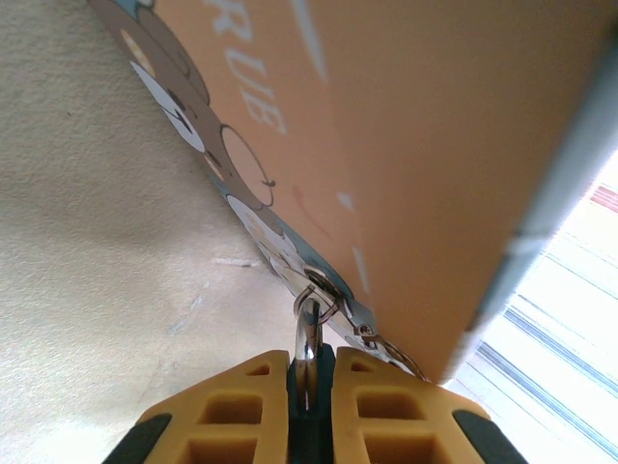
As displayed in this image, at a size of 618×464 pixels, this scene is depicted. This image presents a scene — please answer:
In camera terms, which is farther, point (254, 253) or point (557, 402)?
point (557, 402)

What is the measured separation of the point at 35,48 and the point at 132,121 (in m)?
0.022

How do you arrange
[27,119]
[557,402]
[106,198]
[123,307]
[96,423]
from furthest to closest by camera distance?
[557,402], [96,423], [123,307], [106,198], [27,119]

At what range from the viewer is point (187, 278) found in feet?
0.413

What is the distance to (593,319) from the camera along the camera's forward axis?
54.9 centimetres

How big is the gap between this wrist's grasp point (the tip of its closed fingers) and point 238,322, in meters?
0.079

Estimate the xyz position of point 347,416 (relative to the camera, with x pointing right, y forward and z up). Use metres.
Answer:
(0.007, 0.062, -0.031)

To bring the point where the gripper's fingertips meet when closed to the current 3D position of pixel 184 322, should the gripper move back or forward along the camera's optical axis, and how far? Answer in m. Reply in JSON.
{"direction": "forward", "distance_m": 0.046}

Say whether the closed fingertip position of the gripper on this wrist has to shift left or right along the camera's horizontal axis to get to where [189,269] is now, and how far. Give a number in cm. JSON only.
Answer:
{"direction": "left", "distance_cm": 3.9}

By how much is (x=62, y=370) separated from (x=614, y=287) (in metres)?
0.681

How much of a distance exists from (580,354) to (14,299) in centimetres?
68.2

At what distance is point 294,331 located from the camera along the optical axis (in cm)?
21.4

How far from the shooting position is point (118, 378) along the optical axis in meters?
0.131

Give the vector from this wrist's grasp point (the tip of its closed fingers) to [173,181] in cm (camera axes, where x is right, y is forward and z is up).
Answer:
(-3.6, 0.5, 4.7)

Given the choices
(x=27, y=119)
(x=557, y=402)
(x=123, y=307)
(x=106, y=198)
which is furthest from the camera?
(x=557, y=402)

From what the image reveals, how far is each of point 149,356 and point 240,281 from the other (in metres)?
0.042

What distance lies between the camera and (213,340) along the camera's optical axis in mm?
161

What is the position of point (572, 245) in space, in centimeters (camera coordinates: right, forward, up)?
(41.4, 57.7, -2.4)

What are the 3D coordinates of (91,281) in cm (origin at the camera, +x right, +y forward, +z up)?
(-5.7, 10.0, -1.4)

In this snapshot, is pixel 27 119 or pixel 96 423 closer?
pixel 27 119

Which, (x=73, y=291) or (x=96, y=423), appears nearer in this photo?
(x=73, y=291)

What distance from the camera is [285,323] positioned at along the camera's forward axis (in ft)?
0.656

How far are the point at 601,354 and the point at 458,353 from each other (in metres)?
0.639

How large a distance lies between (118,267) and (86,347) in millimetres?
30

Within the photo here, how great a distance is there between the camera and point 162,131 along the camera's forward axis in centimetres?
8.9

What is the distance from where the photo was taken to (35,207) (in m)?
0.079

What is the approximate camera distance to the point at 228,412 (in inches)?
2.85
